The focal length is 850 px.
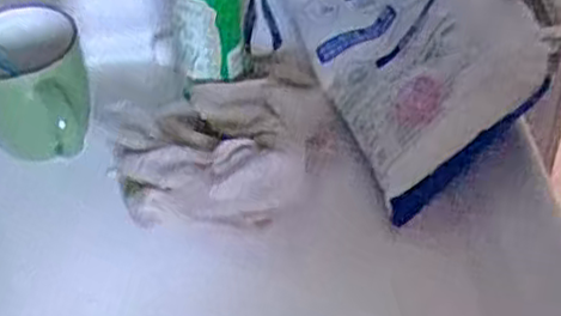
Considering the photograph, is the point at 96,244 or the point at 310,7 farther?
the point at 310,7

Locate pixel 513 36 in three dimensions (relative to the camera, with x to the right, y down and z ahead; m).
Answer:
(0.140, -0.073, 0.537)

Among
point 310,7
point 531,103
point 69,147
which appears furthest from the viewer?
point 310,7

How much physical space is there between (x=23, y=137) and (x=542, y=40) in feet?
1.144

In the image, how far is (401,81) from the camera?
57.3cm

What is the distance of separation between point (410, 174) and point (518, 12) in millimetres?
118

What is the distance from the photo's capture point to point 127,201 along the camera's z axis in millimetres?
591

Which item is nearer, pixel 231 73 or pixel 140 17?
pixel 231 73

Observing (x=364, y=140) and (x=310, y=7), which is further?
(x=310, y=7)

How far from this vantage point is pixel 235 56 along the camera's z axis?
0.598m

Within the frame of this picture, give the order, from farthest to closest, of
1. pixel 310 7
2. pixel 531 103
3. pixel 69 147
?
pixel 310 7, pixel 69 147, pixel 531 103

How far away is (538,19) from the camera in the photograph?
528mm

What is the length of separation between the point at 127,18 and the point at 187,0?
0.530 ft

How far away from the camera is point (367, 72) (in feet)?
2.054

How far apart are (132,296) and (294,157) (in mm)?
137

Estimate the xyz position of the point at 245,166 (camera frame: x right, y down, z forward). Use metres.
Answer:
(-0.022, 0.006, 0.534)

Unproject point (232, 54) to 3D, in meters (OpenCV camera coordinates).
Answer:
(-0.033, -0.072, 0.596)

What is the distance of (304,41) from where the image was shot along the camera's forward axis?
653mm

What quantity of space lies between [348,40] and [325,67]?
0.026 metres

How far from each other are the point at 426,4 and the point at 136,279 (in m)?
0.269

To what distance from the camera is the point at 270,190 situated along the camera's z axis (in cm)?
53.7

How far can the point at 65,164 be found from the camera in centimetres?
60.2

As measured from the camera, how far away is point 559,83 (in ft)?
1.763
